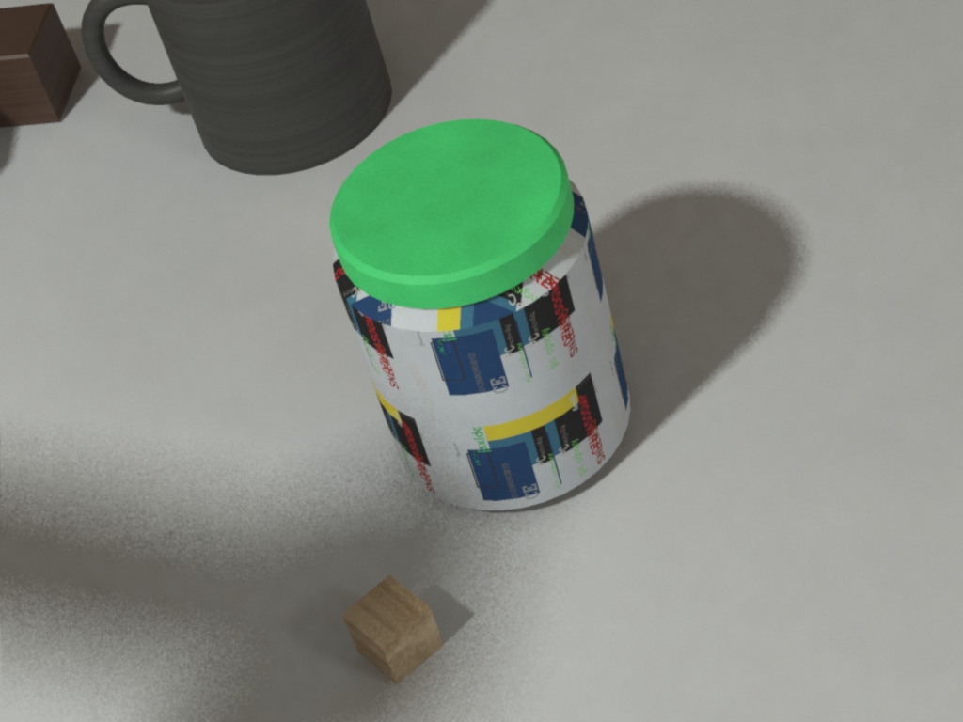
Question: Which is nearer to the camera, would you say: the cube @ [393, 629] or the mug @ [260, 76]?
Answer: the cube

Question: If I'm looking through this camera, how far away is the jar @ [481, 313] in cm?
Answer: 65.3 cm

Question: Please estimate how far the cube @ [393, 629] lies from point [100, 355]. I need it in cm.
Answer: 22.4 cm

